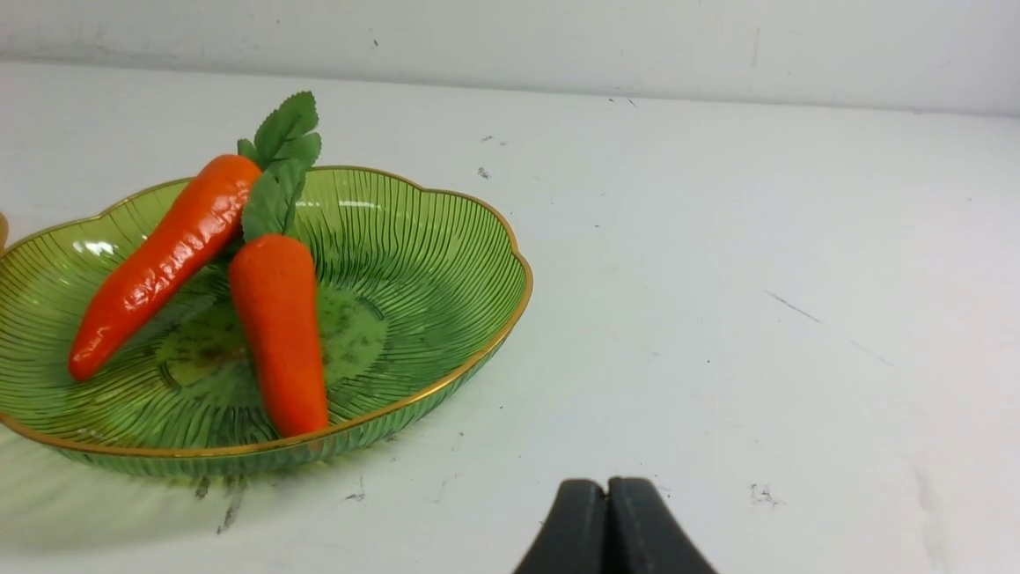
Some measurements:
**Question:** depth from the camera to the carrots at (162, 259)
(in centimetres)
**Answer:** Its depth is about 37.8 centimetres.

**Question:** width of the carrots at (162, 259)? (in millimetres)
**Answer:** Maybe 26 millimetres.

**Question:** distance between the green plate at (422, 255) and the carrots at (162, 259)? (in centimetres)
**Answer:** I'd say 12.9 centimetres.

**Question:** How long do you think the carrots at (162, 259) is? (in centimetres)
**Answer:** 13.1 centimetres, roughly.

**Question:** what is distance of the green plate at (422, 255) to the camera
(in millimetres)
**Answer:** 448 millimetres, roughly.

